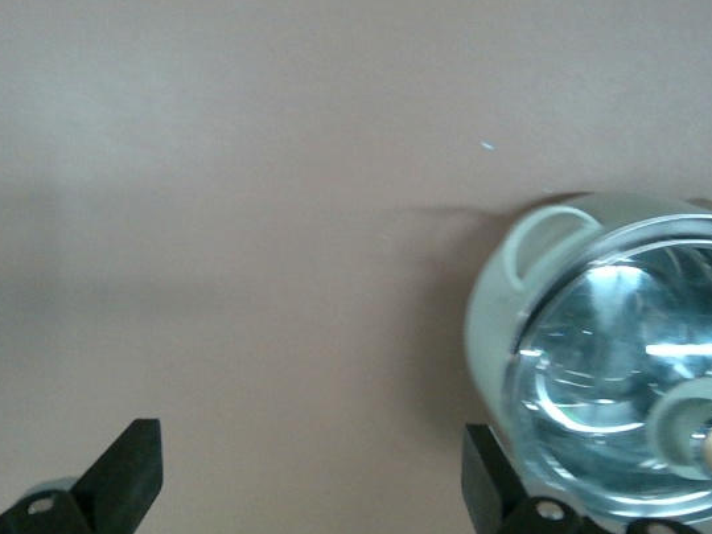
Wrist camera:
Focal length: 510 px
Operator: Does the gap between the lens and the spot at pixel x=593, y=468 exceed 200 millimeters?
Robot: Yep
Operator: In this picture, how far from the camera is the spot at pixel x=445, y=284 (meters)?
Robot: 0.489 meters
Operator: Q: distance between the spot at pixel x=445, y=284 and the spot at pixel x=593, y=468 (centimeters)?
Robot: 19.3 centimeters
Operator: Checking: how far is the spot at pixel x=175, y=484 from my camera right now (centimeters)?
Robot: 54.2 centimeters
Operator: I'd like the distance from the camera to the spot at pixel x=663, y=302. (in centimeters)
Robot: 46.1 centimeters
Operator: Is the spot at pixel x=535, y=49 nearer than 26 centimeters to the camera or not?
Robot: Nope
